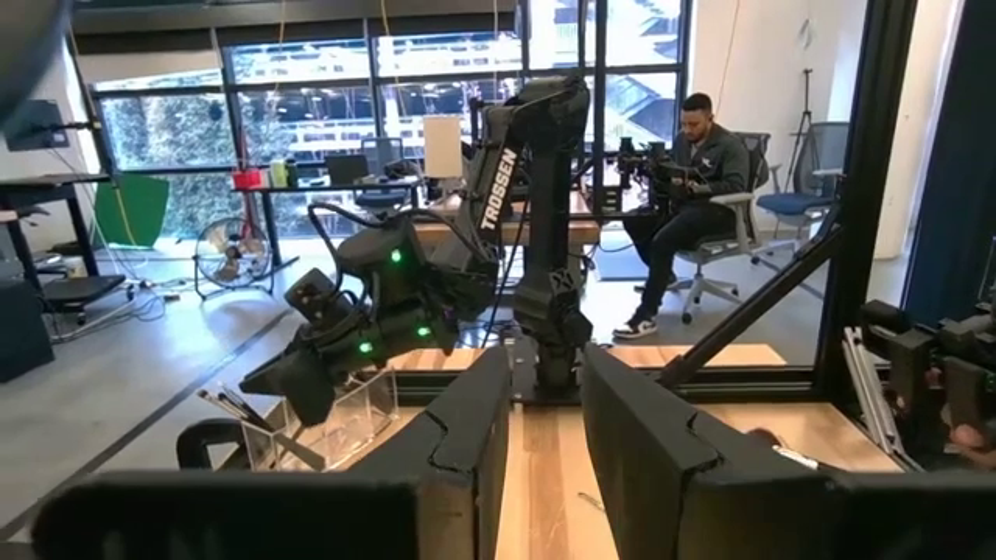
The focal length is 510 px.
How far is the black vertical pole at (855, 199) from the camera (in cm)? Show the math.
Actual span: about 4.7 cm
Opposite edges: (840, 197), (882, 203)
Span in the image = sqrt((882 - 840)^2 + (203 - 197)^2) = 42 px
Distance from the camera = focal length * actual span / span in the image = 510 * 4.7 / 42 = 57.1 cm
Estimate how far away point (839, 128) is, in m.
3.437
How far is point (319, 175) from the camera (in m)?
4.133
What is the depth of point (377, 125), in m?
4.276
